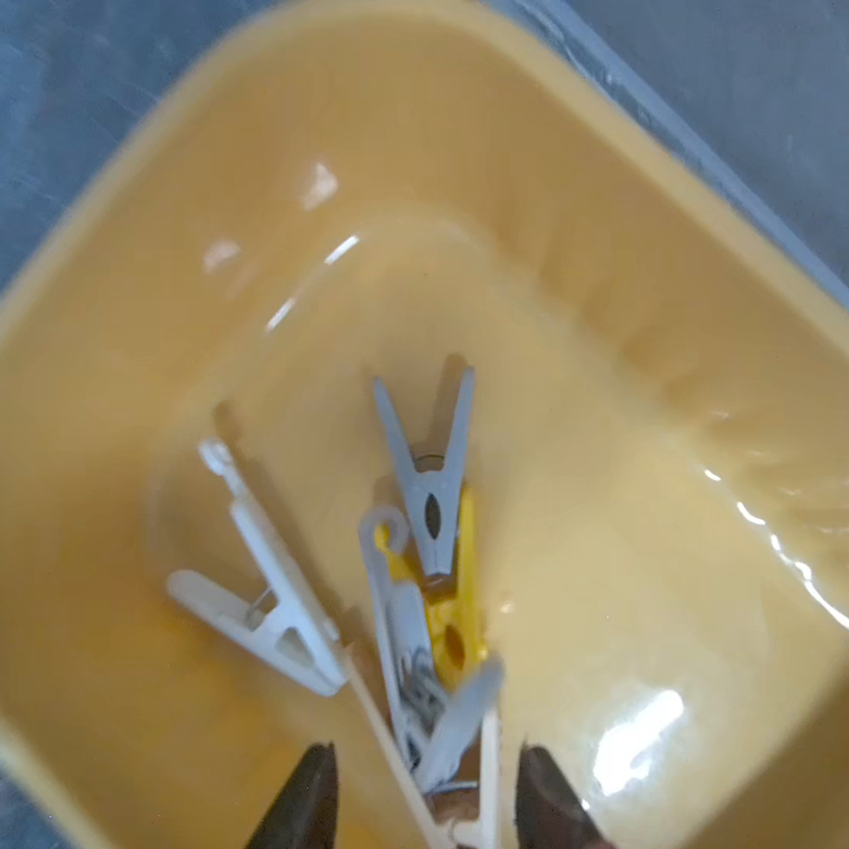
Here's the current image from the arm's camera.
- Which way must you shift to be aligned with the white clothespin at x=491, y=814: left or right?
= right
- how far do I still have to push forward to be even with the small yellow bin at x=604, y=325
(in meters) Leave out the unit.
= 0.086
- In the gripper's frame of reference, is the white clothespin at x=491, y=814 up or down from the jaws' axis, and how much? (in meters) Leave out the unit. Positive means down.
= 0.058
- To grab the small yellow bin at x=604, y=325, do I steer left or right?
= right
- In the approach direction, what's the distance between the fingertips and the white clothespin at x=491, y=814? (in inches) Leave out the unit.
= 1.1
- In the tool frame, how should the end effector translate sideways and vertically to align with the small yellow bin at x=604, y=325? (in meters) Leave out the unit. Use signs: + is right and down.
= 0.046, -0.056
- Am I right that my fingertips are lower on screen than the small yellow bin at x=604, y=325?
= yes
